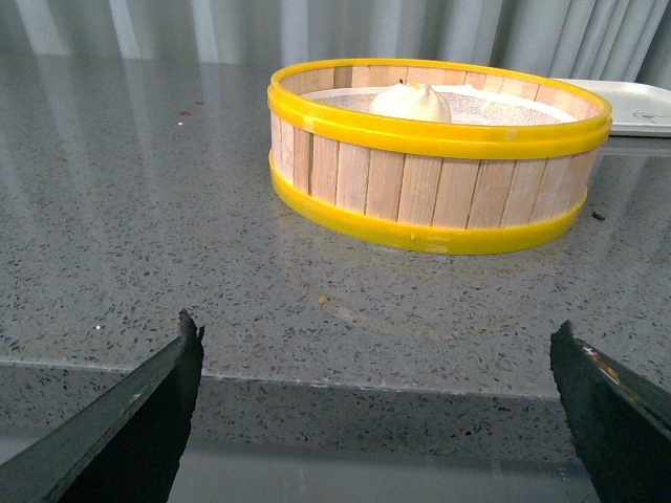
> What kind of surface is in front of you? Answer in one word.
Countertop
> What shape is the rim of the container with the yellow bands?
Round
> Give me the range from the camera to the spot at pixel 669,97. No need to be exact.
24 inches
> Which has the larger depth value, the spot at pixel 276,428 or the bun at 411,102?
the bun at 411,102
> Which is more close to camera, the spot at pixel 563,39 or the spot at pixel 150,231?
the spot at pixel 150,231
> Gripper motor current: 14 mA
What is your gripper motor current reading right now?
My gripper motor current reads 14 mA.
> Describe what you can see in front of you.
A wide, shallow basket with wood-coloured slatted sides and yellow bands around its top and bottom sits on a dark speckled countertop. A pale, rounded item that looks like a bun or dumpling is inside it. Behind the basket there is a white tray-like object, and two dark gripper fingers show at the lower corners.
